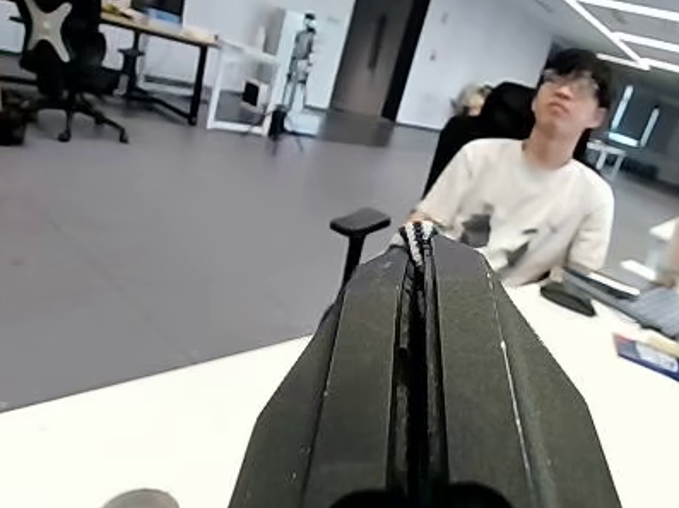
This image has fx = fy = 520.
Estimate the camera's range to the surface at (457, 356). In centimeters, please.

Approximately 6.3 centimeters

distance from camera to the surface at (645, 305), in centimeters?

Approximately 104.1 centimeters

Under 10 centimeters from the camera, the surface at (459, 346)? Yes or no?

Yes

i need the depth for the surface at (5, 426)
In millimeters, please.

Approximately 402 millimeters

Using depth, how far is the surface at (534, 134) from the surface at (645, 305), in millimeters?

Approximately 435 millimeters

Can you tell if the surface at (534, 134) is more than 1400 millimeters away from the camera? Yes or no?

No

